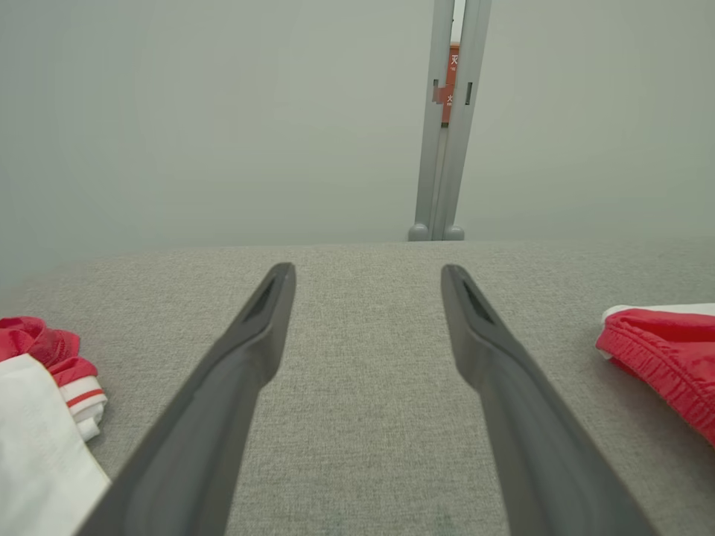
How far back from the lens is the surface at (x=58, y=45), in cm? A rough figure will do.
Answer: About 51 cm
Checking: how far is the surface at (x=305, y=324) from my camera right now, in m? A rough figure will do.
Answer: About 0.28 m
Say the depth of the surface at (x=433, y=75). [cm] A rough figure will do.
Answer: About 58 cm
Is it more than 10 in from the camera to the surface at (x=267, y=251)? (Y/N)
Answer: Y
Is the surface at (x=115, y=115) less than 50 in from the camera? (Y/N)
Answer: Y
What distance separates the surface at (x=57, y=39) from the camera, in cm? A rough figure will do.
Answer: About 51 cm
